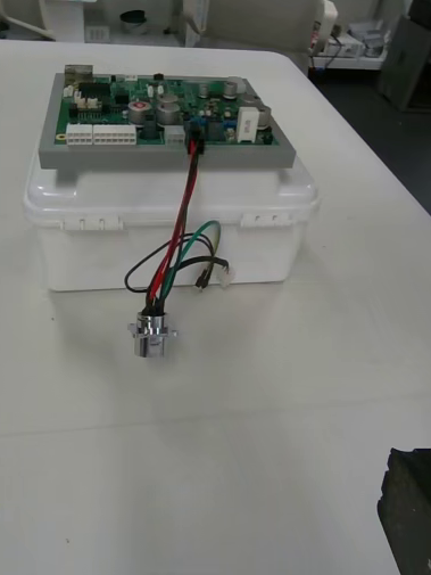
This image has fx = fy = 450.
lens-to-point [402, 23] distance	8 feet
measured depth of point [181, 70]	3 feet
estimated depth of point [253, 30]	6 feet
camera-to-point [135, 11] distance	8 feet
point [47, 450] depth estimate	1 foot
